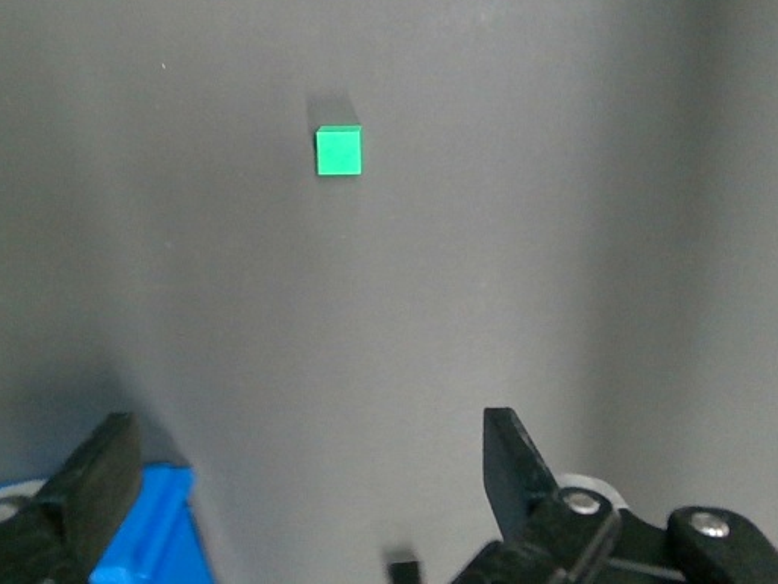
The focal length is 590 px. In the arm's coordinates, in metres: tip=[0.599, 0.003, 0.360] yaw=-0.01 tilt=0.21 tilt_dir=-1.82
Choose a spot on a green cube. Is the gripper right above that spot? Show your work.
Green cube: pixel (337, 143)
Where the gripper would land: (359, 177)
Error right in the image ≈ -0.016 m
Error up in the image ≈ 0.035 m
Image right, in the arm's axes = (cos(yaw), sin(yaw)) = (cos(-0.01), sin(-0.01)) = (1.000, -0.010)
Image up, in the arm's axes = (-sin(yaw), cos(yaw)) = (0.010, 1.000)
Move = error right * image right + error up * image up = -0.016 * (1.000, -0.010) + 0.035 * (0.010, 1.000) = (-0.016, 0.035) m
Goal = tip + move = (0.599, 0.003) + (-0.016, 0.035) = (0.583, 0.038) m
Distance to move = sqrt((-0.016)^2 + 0.035^2) = 0.038 m
Lined up (within 0.02 m)? 0.038 >= 0.02, so no
